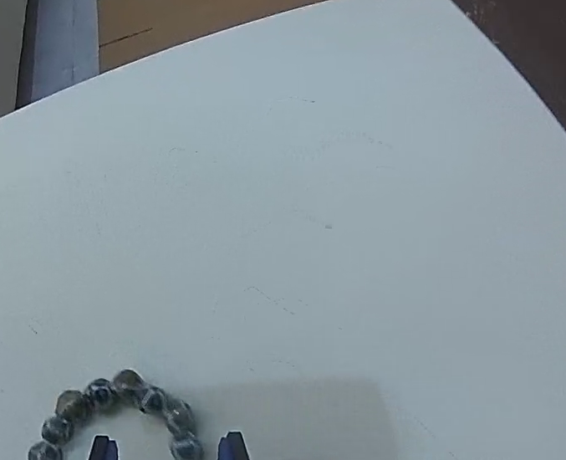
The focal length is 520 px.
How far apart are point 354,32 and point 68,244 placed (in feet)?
0.522

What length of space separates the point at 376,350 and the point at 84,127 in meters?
0.160

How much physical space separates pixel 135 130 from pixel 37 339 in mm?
99

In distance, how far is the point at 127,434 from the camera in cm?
14.2

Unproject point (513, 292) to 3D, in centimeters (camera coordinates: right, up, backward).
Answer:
(7.4, -1.7, -15.2)

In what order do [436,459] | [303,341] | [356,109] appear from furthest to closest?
1. [356,109]
2. [303,341]
3. [436,459]

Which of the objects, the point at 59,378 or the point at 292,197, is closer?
the point at 59,378

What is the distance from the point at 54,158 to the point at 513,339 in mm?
195

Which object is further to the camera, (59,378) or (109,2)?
(109,2)

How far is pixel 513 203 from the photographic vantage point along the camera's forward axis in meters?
0.169

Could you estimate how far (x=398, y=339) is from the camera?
0.150 meters

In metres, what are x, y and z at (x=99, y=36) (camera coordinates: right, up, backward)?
(-0.395, 0.459, -1.076)

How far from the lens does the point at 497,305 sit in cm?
15.1

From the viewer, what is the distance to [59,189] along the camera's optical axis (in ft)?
0.660

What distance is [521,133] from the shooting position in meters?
0.186

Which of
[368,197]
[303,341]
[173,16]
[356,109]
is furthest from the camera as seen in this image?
[173,16]

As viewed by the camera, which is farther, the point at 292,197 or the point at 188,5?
the point at 188,5

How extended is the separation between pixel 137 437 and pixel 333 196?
10.3cm

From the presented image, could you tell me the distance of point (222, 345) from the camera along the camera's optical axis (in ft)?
0.509

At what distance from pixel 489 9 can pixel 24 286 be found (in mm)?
853

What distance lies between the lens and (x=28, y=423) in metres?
0.147

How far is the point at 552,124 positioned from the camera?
0.611 feet

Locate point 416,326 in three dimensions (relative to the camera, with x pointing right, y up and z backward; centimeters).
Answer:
(4.1, -2.8, -15.1)
